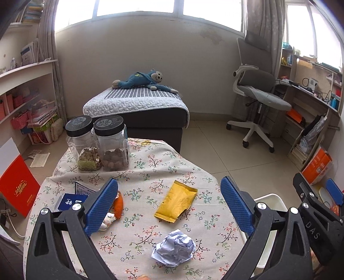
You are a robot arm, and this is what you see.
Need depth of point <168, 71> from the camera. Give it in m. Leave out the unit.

1.093

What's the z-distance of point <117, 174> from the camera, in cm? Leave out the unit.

37.4

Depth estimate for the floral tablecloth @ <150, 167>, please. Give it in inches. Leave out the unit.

17.0

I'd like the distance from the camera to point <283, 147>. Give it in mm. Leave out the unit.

1102

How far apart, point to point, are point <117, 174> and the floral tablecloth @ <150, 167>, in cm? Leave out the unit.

11.3

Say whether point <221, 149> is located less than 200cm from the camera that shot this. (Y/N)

Y

